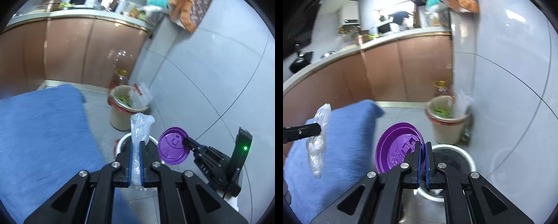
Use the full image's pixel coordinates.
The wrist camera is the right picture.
How far from the camera would you say the purple plastic cup lid at (396, 148) is?
5.6 in
the white bin at (454, 149) vs point (465, 48), which is further away
point (465, 48)
Point (378, 82) closer than 25 in to the lens? Yes or no?
no
Estimate the camera's range to point (481, 123).
18.0 in
What is the distance between the camera and point (423, 123)?
38.1 in
